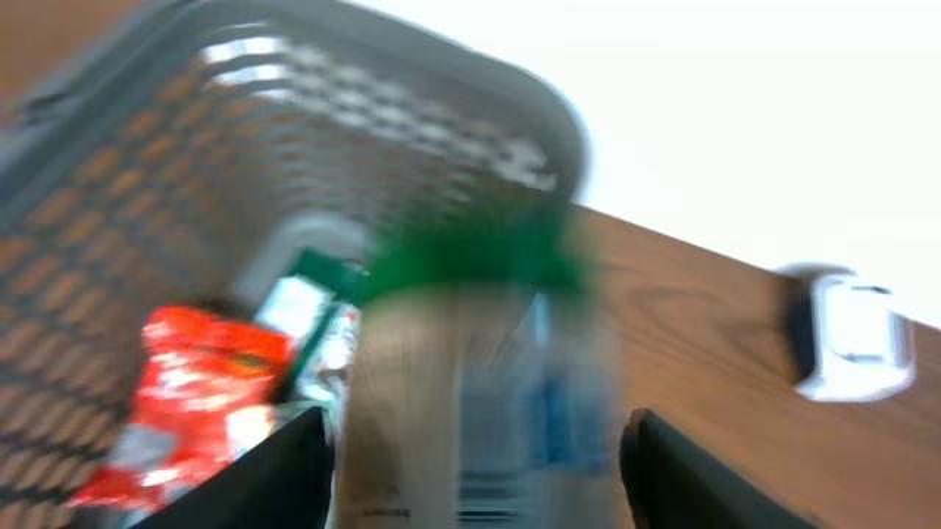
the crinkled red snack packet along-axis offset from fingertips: 254mm.
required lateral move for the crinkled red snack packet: Left.
